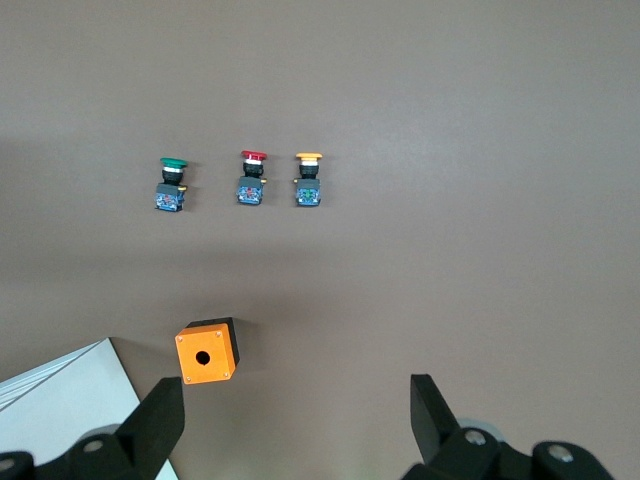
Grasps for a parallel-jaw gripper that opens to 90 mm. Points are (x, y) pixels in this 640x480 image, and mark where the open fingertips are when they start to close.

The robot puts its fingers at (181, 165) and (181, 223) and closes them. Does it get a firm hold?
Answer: No

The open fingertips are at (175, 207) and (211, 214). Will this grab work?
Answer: No

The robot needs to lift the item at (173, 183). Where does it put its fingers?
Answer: [[157, 181], [193, 189]]

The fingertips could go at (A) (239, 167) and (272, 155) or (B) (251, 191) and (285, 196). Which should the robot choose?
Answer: A

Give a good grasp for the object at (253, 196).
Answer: [[237, 175], [272, 181]]

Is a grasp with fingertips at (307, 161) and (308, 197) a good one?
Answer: No

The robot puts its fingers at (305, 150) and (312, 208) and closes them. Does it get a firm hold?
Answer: Yes

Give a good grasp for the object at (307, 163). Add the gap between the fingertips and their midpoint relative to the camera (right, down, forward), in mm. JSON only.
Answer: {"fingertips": [[288, 178], [326, 180]], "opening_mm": 57, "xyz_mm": [-23, -94, 591]}

